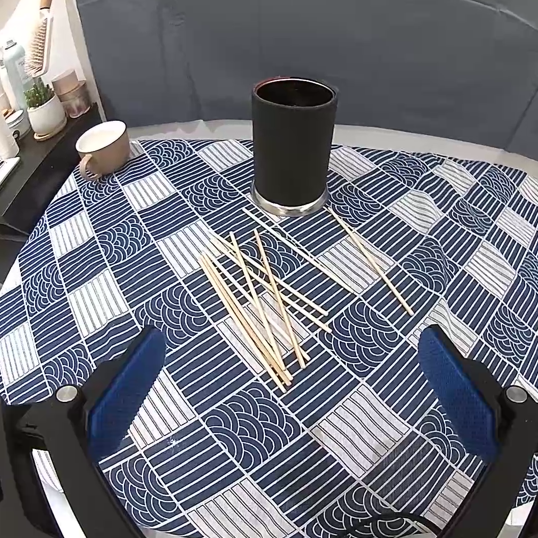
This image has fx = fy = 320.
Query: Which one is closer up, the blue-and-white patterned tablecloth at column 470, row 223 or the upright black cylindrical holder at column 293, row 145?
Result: The upright black cylindrical holder, by the look of it.
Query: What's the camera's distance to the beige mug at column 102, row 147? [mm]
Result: About 443 mm from the camera.
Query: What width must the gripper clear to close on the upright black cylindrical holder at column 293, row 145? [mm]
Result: It's about 99 mm across.
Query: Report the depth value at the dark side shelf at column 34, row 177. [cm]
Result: I'd estimate 41.2 cm.
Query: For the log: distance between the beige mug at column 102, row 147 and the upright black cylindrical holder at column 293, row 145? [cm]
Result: I'd say 33.1 cm.
